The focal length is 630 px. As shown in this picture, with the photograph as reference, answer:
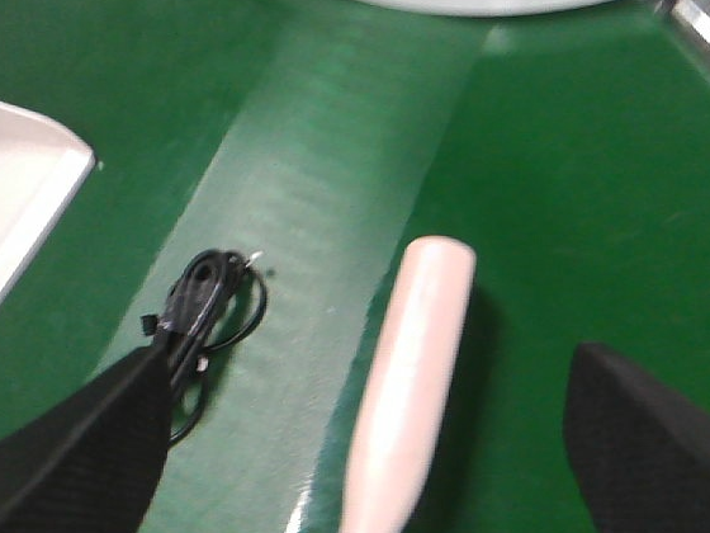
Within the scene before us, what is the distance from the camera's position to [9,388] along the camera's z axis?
40.1 centimetres

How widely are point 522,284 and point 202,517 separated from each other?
8.99 inches

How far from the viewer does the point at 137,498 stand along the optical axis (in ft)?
0.303

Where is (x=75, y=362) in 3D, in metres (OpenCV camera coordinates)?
(-0.174, 0.059, 0.404)

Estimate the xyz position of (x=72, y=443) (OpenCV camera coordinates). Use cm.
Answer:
(-3.8, 2.4, 8.8)

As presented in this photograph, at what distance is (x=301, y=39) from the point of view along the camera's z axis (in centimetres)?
51.5

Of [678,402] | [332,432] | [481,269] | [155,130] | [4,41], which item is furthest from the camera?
[4,41]

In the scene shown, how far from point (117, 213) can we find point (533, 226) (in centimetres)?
28.9

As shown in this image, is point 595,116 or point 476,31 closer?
point 595,116

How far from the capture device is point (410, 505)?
293mm

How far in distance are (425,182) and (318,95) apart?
11.7 centimetres

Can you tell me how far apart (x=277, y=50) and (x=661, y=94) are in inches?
11.73

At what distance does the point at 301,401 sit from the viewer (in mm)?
375

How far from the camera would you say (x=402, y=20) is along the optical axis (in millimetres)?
508

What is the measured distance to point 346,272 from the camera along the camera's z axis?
412 mm

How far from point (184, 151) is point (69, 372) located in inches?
6.88

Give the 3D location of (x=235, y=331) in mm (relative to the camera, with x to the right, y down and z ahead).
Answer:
(-75, 41, 402)

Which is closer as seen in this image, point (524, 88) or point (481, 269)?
point (481, 269)

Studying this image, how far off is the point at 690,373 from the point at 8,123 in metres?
0.482

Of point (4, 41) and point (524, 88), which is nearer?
point (524, 88)

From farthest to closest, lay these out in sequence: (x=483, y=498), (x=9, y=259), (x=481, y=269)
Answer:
(x=9, y=259), (x=481, y=269), (x=483, y=498)

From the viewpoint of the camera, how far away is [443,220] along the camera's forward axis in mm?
420

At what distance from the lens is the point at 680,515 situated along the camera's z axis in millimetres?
74
